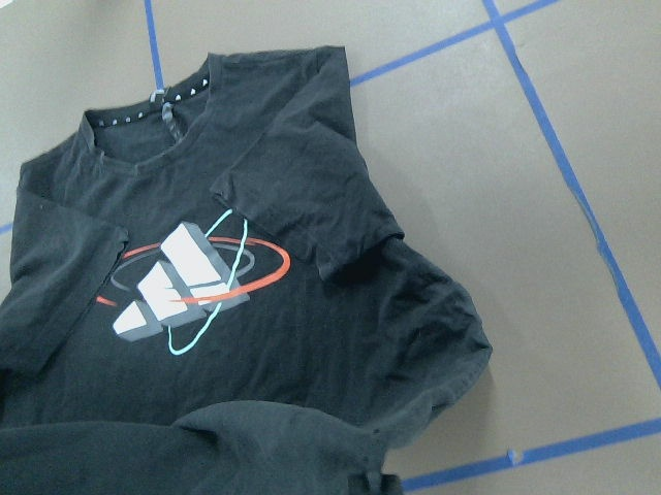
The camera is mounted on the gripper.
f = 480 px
Prompt: I want to know how far the spot at column 11, row 83 is from the camera.
(A) 707 millimetres
(B) 426 millimetres
(C) 256 millimetres
Response: (A)

Prompt: Estimate how far the spot at column 476, row 387 lies from the spot at column 265, row 81 in the physical scene.
(A) 395 millimetres
(B) 826 millimetres
Response: (A)

Prompt: Figure out whether the spot at column 476, row 387 or the spot at column 156, row 114 is nearer the camera.
(A) the spot at column 476, row 387
(B) the spot at column 156, row 114
Response: (A)

Prompt: What is the depth value of the spot at column 265, row 81?
(A) 550 millimetres
(B) 277 millimetres
Response: (A)

Prompt: Is the spot at column 400, row 105 out past 290 millimetres from the camera?
(A) Yes
(B) No
Response: (A)

